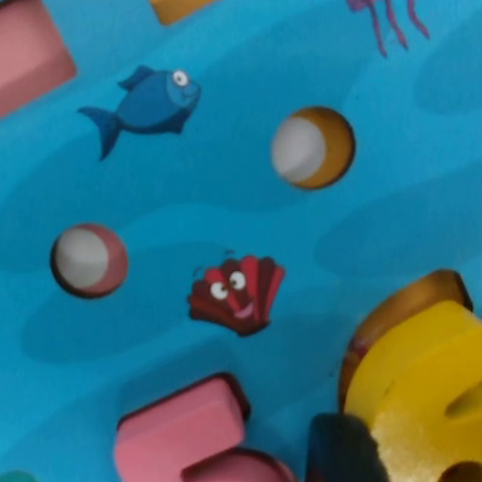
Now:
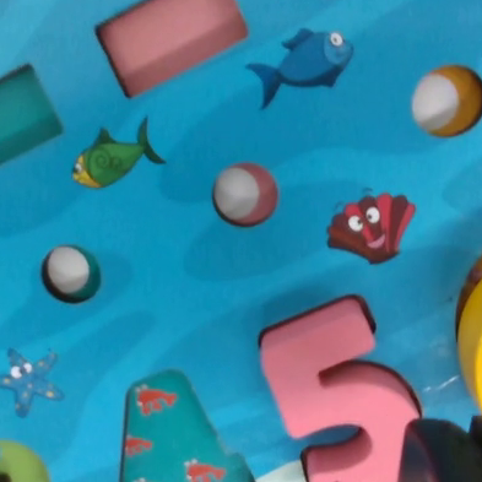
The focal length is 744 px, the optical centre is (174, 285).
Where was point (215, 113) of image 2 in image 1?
[45, 166]
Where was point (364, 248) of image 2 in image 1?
[231, 319]
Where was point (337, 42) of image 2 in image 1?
[182, 81]
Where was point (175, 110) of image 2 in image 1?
out of view
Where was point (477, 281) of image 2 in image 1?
[362, 353]
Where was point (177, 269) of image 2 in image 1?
[14, 351]
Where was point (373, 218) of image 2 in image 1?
[238, 285]
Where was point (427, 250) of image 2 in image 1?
[302, 319]
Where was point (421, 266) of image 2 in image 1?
[296, 337]
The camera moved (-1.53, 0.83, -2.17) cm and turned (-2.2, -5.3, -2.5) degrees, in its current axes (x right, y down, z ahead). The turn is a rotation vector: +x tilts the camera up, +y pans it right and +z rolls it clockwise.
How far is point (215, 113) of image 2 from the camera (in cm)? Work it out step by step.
Match in image 1: (45, 166)
Lens distortion: small
With the camera's turn undone = (45, 166) rotated by (2.2, 5.3, 2.5) degrees = (120, 134)
Parallax in x = 120 - 215 = -95 px
Pixels from centre = 120 - 174 = -54 px
Depth = (focal length * move right - pixels from centre * move ahead) / parallax = (744 * (-1.53) - (-54) * (-2.17)) / (-95) = (-1138.32 - 117.18) / (-95) = -1255.5 / (-95) = 13.2 cm
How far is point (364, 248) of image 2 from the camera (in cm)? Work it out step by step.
Match in image 1: (231, 319)
Lens distortion: small
With the camera's turn undone = (231, 319) rotated by (2.2, 5.3, 2.5) degrees = (300, 295)
Parallax in x = 300 - 364 = -64 px
Pixels from centre = 300 - 174 = 126 px
Depth = (focal length * move right - pixels from centre * move ahead) / parallax = (744 * (-1.53) - 126 * (-2.17)) / (-64) = (-1138.32 - (-273.42)) / (-64) = -864.9 / (-64) = 13.5 cm
